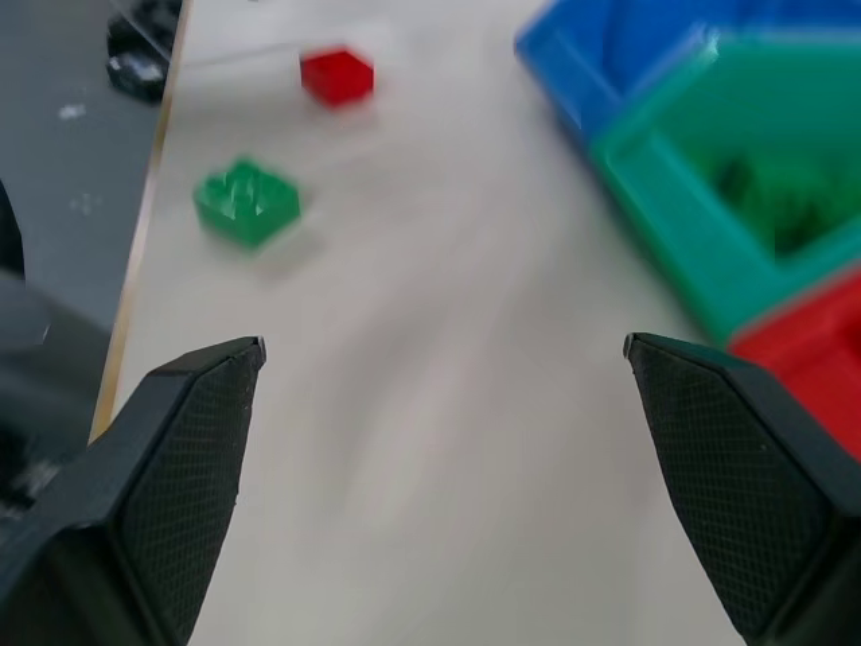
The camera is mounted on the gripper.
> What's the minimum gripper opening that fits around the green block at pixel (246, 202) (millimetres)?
37 millimeters
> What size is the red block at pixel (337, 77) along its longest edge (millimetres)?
44 millimeters
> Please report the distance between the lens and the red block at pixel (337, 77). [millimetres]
302 millimeters
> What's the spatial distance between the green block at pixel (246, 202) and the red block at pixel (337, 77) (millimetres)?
125 millimeters
